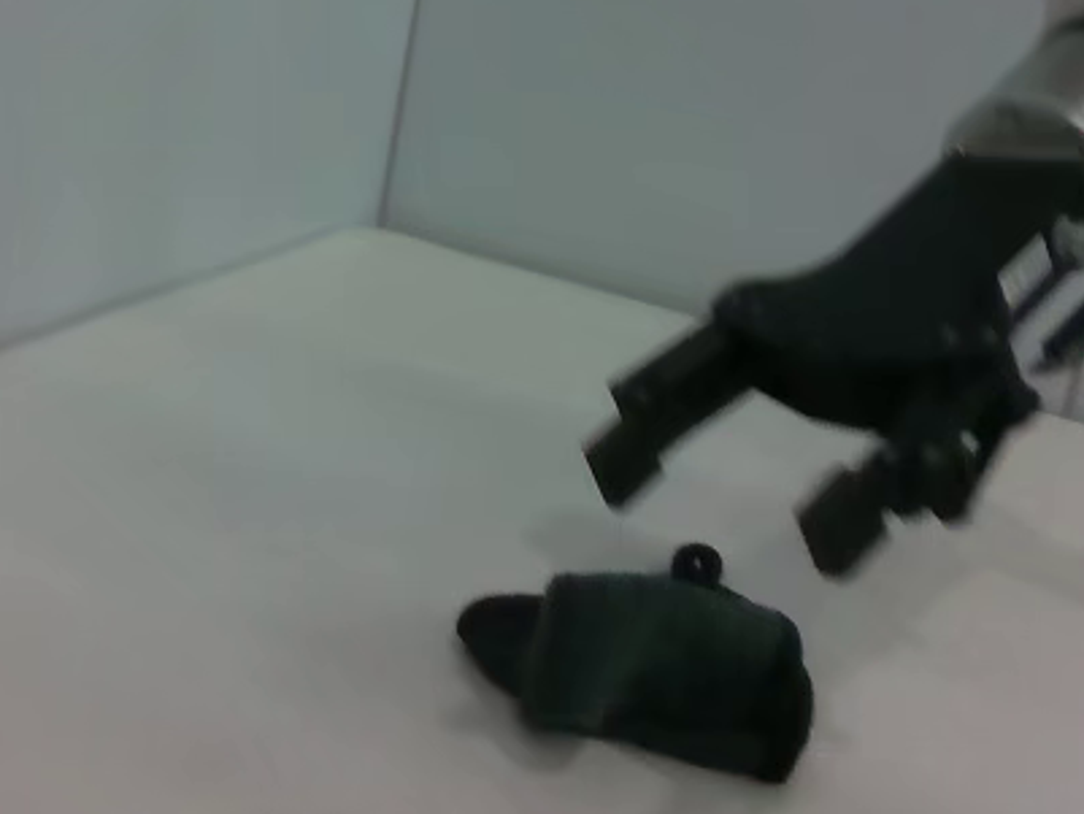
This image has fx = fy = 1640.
[request] How long do you think the rag located at (644,666) is?
[reply] 10.3 centimeters
[request] Confirm or deny: the rag located at (644,666) is wider than 10 centimeters.
[reply] no
[request] Depth to the rag located at (644,666), please.
[reply] 45.7 centimeters
